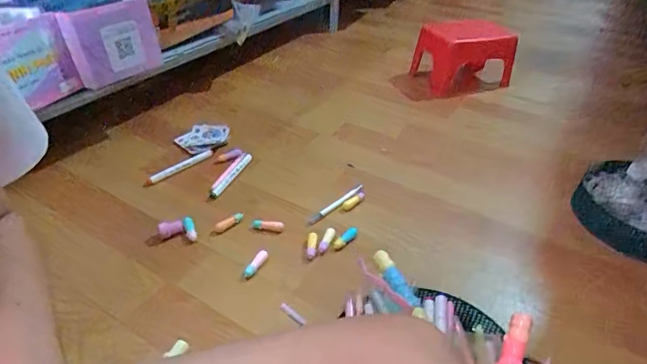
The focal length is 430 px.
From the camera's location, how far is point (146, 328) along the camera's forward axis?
1.866 ft

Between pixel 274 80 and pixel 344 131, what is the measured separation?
265 mm

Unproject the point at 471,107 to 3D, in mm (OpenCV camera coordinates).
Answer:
(367, -186, 1059)

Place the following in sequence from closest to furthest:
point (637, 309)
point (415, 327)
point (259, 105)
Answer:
point (415, 327), point (637, 309), point (259, 105)

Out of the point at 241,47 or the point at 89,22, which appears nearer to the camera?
the point at 89,22

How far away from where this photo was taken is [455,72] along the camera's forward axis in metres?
1.27

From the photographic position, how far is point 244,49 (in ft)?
3.82

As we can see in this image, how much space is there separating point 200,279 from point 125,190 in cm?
27.5

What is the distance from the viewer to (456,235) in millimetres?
756

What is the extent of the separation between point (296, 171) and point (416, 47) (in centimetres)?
63.6

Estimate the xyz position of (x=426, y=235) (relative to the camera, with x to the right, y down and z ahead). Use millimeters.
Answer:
(182, 95, 757)

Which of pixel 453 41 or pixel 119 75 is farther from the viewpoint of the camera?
pixel 453 41

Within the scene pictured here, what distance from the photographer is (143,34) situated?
852 millimetres

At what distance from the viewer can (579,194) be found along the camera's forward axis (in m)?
0.75

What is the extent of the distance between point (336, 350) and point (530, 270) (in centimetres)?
44.0

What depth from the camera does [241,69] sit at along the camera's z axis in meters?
1.16

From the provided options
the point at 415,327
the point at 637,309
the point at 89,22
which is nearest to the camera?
the point at 415,327

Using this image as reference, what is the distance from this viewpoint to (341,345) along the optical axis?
0.37 m

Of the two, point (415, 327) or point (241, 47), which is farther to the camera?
point (241, 47)

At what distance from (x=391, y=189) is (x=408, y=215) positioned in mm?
64

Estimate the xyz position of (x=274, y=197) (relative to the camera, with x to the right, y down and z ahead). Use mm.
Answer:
(-92, 28, 800)

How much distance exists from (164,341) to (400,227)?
426 mm

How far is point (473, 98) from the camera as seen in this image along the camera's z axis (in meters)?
1.08
